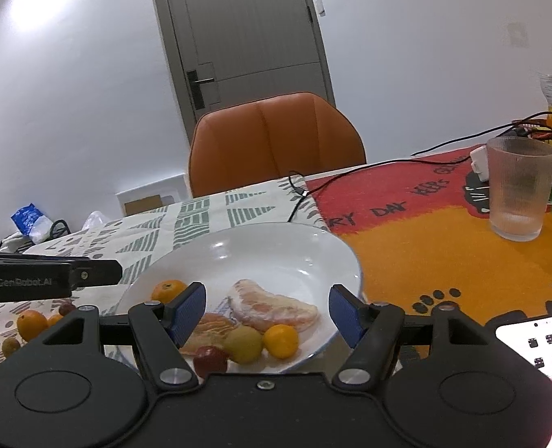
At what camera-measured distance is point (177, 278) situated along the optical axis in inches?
11.49

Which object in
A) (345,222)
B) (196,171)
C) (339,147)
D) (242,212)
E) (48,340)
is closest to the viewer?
(48,340)

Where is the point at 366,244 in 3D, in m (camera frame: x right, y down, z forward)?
(0.101, 0.023, 0.331)

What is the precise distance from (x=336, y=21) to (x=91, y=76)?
141.5cm

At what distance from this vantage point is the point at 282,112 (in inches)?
32.56

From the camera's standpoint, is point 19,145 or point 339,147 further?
point 19,145

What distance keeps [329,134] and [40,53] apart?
189.0 centimetres

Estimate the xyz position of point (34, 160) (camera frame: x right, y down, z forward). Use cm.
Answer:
(-160.5, -41.1, 152.4)

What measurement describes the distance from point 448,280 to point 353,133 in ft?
2.033

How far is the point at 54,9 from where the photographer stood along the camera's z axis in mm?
1162

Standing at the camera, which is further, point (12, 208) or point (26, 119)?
point (12, 208)

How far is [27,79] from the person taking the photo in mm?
1303

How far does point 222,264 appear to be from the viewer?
310 mm

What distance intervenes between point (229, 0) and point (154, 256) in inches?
64.94

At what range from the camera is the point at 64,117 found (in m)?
1.468

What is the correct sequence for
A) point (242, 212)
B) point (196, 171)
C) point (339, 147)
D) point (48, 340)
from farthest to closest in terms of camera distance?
point (339, 147) → point (196, 171) → point (242, 212) → point (48, 340)

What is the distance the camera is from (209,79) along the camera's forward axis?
1.546m

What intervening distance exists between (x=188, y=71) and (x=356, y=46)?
3.029ft

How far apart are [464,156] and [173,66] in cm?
154.8

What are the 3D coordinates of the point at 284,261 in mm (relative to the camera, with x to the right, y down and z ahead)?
(8, 36, 293)

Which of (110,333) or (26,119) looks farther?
(26,119)

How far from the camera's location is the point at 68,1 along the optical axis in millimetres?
1165

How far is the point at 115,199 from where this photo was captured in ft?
5.652
